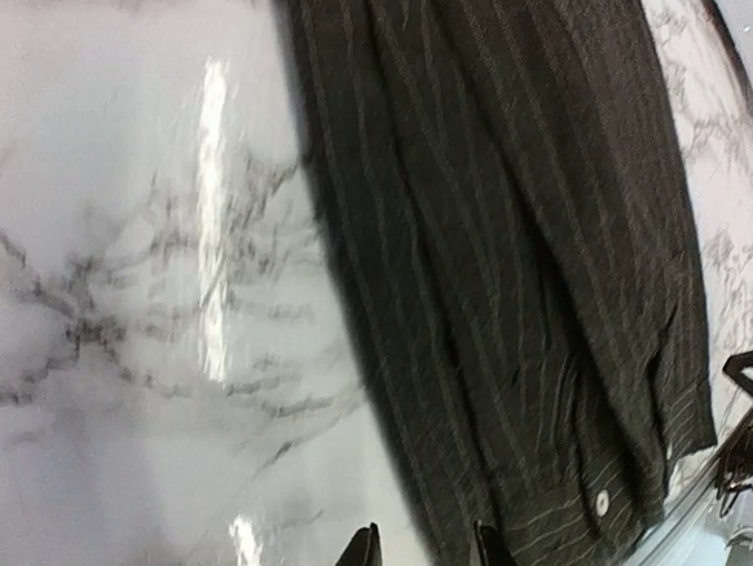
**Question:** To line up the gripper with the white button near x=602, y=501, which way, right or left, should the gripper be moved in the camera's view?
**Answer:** right

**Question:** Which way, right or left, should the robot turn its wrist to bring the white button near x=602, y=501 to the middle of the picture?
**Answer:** right

